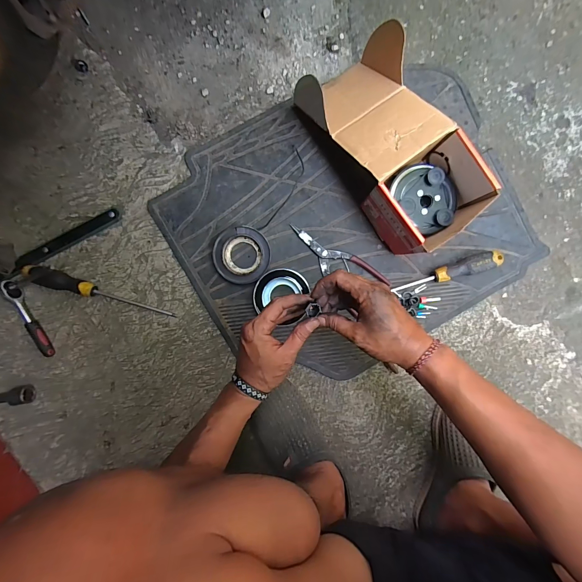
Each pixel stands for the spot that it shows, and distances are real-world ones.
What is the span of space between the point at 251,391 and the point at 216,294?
0.714ft

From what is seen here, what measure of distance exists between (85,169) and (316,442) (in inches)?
23.39

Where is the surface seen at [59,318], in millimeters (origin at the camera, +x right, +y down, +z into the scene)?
(-409, 49, 550)

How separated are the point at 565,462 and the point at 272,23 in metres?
0.69

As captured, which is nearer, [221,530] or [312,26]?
[221,530]

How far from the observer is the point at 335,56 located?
525mm

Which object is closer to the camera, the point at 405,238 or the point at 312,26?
the point at 405,238

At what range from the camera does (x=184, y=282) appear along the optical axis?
1.796 feet

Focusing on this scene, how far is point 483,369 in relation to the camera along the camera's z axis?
562 mm

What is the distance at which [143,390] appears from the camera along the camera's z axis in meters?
0.56

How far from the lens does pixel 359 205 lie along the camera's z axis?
1.730 ft

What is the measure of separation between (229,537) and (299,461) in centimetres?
31.6

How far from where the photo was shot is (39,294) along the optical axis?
1.768 ft

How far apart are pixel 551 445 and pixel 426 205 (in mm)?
357

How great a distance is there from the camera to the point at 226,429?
14.67 inches

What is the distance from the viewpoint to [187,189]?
53.4 centimetres

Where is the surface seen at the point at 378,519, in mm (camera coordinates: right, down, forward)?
(148, 387, 526)

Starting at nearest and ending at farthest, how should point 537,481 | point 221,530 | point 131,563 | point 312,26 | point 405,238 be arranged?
1. point 131,563
2. point 221,530
3. point 537,481
4. point 405,238
5. point 312,26

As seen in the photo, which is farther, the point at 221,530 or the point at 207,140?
the point at 207,140

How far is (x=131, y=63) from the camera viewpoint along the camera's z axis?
1.742 ft

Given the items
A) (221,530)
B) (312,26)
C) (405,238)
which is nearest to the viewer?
(221,530)

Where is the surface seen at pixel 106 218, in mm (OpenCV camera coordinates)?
(-318, -125, 536)

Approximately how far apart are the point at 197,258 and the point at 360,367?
344mm
